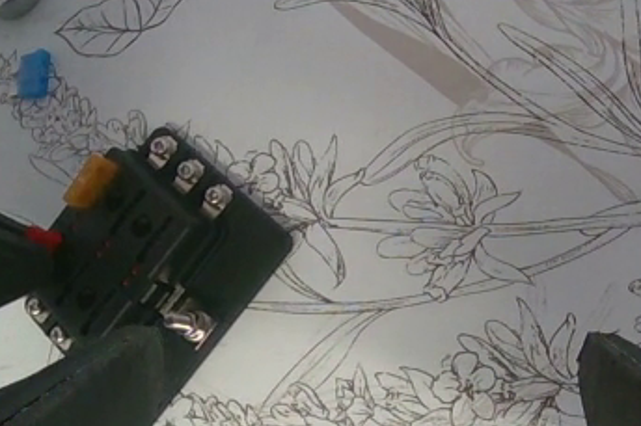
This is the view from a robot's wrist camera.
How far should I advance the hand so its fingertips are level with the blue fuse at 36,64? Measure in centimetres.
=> It's 16cm.
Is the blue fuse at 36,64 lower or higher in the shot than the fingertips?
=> The blue fuse at 36,64 is higher in the shot.
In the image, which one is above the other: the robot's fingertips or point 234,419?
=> In the image, the robot's fingertips are above point 234,419.
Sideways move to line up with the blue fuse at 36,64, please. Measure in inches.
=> About 5in to the left, I think.
